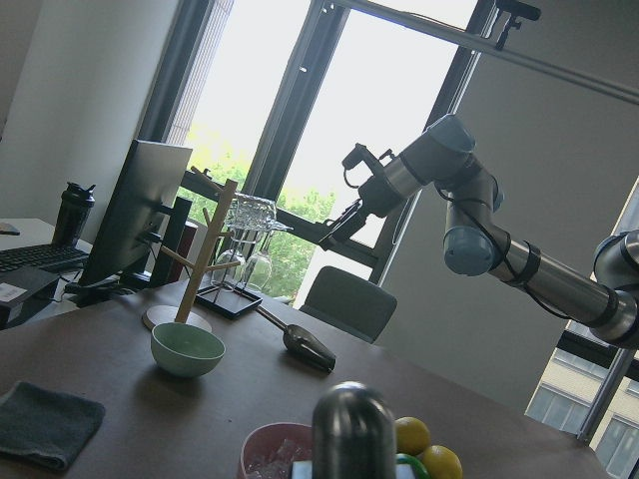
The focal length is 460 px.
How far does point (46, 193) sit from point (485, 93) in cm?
231.3

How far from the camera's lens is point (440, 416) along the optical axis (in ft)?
3.572

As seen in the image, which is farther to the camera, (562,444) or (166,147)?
(562,444)

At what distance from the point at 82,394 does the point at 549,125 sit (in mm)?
2309

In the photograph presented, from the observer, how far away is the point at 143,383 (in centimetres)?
75.4

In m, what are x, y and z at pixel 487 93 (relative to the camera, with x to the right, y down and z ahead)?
(0.838, -0.745, 2.321)

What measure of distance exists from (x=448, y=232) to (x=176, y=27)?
269.3 cm

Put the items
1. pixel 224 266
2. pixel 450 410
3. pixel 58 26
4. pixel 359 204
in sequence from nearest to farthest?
pixel 359 204
pixel 224 266
pixel 450 410
pixel 58 26

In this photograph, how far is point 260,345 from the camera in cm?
107.9

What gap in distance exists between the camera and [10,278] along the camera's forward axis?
992 mm

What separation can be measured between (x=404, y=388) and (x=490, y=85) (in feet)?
5.721

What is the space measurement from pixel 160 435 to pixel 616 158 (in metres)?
2.372

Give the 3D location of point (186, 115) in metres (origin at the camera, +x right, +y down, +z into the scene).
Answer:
(-0.912, -0.867, 3.168)

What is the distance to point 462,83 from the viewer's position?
2622mm

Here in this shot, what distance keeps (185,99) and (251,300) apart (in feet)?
7.199

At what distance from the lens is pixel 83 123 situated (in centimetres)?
246.5

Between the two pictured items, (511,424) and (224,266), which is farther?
(511,424)

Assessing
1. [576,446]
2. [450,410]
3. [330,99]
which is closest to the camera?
[450,410]

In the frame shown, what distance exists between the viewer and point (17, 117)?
6.828 feet

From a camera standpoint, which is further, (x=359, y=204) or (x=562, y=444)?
(x=562, y=444)

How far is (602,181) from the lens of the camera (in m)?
2.236

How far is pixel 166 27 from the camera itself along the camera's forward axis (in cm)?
277.8

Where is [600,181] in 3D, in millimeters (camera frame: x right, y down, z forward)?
(1355, -295, 2238)
